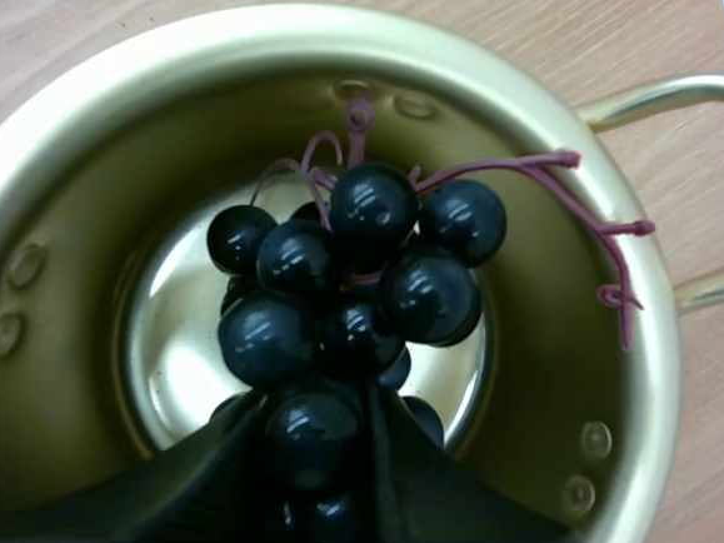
From the camera's viewpoint, the closer of the point at <90, 342> and the pot near <75, 134> is the pot near <75, 134>.
Judging by eye, the point at <474, 6> is 17.1 cm from the camera.
The point at <504, 126> sits 10.3 cm from the camera.
